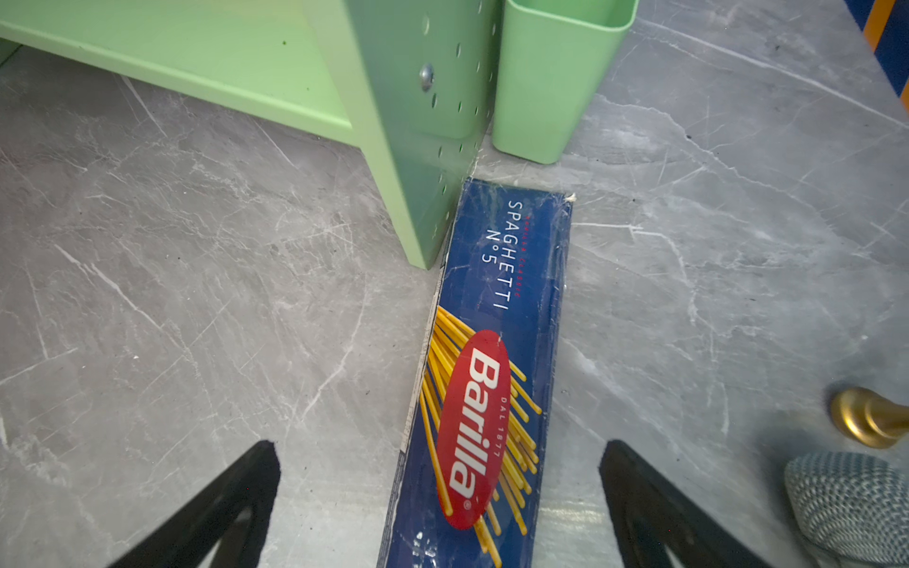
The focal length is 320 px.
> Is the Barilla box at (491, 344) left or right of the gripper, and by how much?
0.027 metres right
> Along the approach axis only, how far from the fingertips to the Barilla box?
~0.072 metres
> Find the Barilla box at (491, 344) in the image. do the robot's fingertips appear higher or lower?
lower
